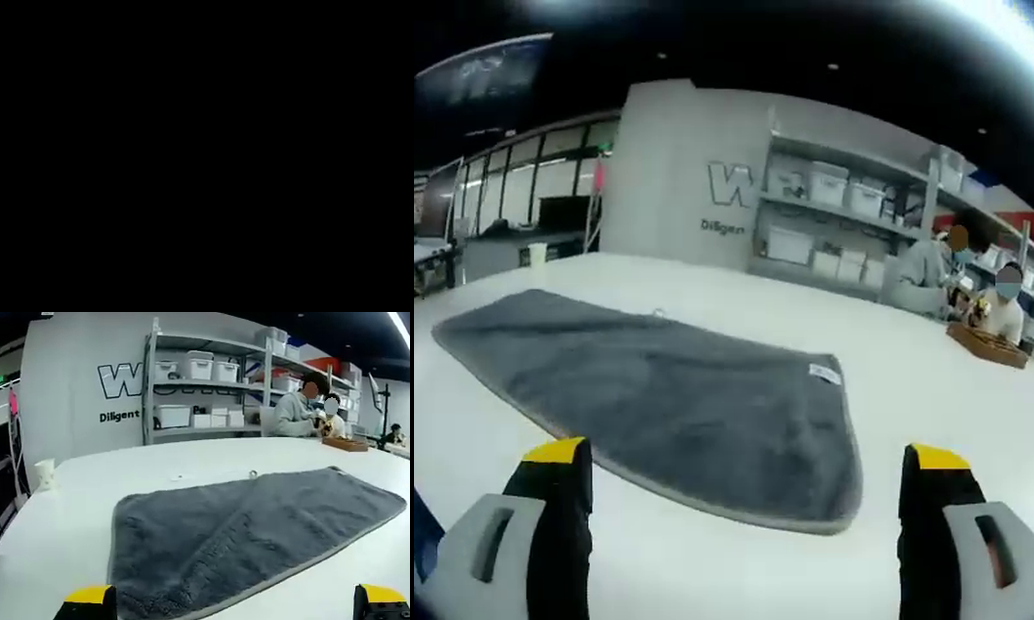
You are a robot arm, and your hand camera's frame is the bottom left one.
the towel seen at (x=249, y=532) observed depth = 11.7 in
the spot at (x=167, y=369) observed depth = 83.5 in
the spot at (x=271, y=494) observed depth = 16.8 in
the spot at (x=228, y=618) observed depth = 6.3 in
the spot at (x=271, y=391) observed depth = 103.4 in
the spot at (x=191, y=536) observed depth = 11.3 in
